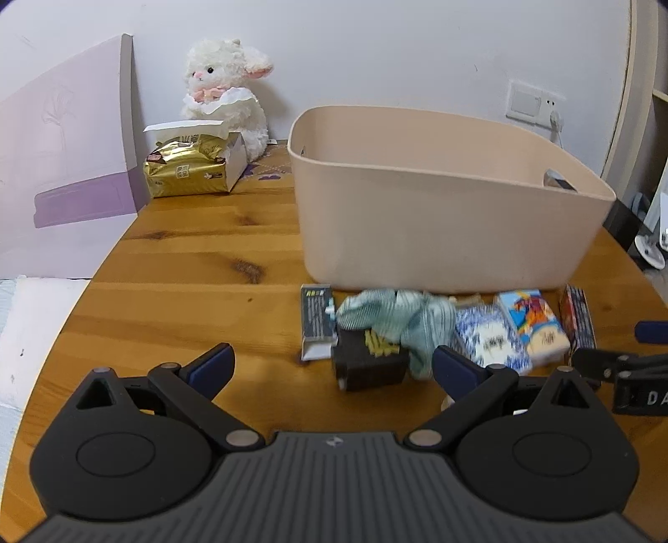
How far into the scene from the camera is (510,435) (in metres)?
0.054

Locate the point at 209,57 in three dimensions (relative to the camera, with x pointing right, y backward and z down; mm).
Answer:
(-205, -383, -344)

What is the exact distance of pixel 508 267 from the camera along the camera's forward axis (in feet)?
0.761

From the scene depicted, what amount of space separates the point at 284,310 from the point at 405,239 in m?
0.112

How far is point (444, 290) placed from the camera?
0.832 feet

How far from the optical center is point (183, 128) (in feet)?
1.205

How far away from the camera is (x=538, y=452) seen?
0.047 meters

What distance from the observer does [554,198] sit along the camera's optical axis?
181 mm

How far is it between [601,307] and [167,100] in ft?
2.606

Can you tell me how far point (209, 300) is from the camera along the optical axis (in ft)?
0.847

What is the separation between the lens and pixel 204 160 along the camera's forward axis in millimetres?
384

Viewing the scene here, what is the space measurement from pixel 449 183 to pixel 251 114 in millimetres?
407

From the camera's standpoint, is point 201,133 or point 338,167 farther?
point 201,133

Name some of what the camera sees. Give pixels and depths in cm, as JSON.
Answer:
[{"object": "long dark box", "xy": [578, 318], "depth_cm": 21.3}, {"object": "beige bin", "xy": [442, 233], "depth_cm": 20.9}, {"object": "blue-and-white tissue pack", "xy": [489, 340], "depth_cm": 20.3}, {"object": "table", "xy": [188, 266], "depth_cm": 29.2}, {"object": "black box", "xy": [368, 365], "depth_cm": 18.2}, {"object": "green cloth", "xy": [397, 320], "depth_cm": 17.6}]

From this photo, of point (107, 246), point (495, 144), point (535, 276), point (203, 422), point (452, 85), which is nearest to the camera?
point (203, 422)

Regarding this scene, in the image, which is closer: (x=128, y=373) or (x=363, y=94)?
(x=128, y=373)

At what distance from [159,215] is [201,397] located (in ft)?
1.226

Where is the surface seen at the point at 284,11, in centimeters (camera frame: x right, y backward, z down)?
(-9.8, -41.6, -47.6)
